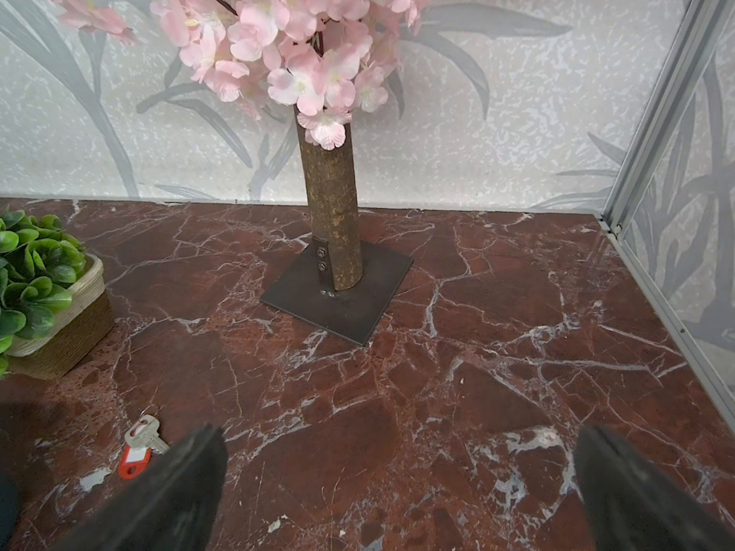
Question: In the gripper's own frame, what's the up/down move from the current aim to the red tag at column 134, row 459 in m?
Answer: 0.216 down

Question: In the direction the gripper is pointing, how far off is the red tag at column 134, row 459 in m? Number only.
Answer: 0.134

Question: can u tell if the red tag at column 134, row 459 is left or right of gripper
Answer: left

